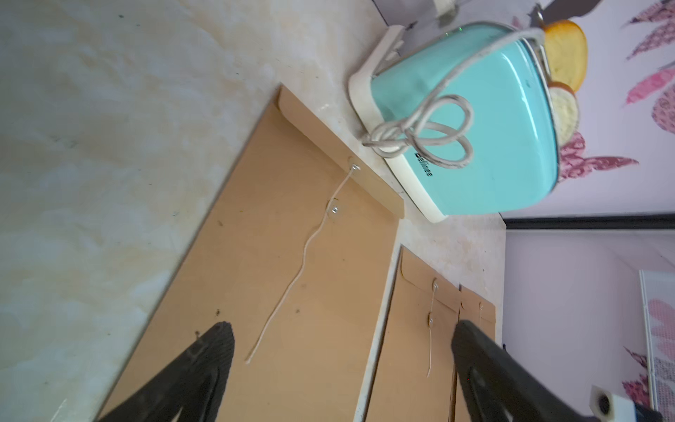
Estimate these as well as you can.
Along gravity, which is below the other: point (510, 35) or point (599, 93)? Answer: Of point (510, 35) and point (599, 93), point (510, 35) is lower.
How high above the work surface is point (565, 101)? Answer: Relative to the work surface, the height of point (565, 101) is 19.0 cm.
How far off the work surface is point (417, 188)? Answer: Measured up from the work surface, point (417, 188) is at 1.7 cm.
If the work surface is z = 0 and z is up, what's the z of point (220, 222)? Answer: Measured up from the work surface, point (220, 222) is at 0.0 cm.
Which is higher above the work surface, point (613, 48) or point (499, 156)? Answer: Of point (613, 48) and point (499, 156), point (613, 48) is higher.
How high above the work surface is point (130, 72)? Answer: Point (130, 72) is 0.0 cm above the work surface.
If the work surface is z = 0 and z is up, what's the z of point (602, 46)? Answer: Point (602, 46) is 22.6 cm above the work surface.
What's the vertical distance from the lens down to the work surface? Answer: The lens's height over the work surface is 20.9 cm.
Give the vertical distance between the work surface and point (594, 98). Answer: Point (594, 98) is 21.1 cm above the work surface.
